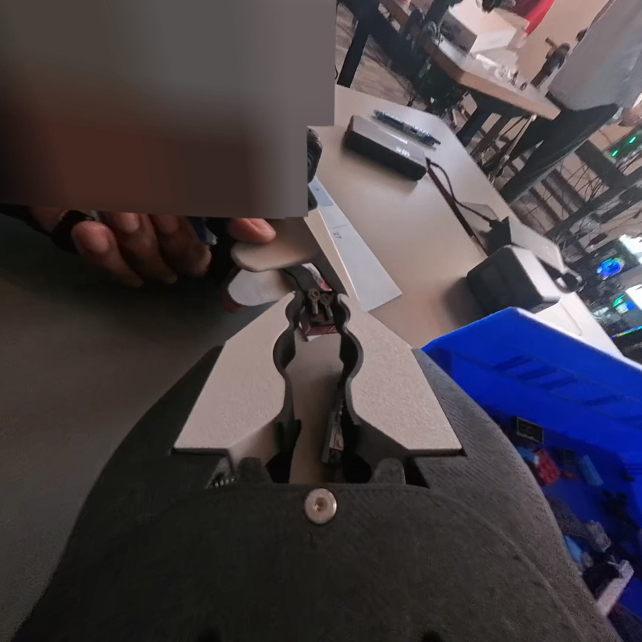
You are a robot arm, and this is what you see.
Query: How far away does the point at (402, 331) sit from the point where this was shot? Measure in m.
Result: 0.262
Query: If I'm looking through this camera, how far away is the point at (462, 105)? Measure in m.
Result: 3.429
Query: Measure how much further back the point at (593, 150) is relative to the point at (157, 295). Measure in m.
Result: 1.817
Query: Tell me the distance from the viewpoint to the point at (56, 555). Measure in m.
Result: 0.121
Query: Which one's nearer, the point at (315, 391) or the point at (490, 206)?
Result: point at (315, 391)
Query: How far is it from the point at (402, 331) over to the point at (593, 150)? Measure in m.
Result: 2.914
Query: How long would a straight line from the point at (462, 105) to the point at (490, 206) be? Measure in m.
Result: 4.172
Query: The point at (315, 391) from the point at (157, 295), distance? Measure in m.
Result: 0.133
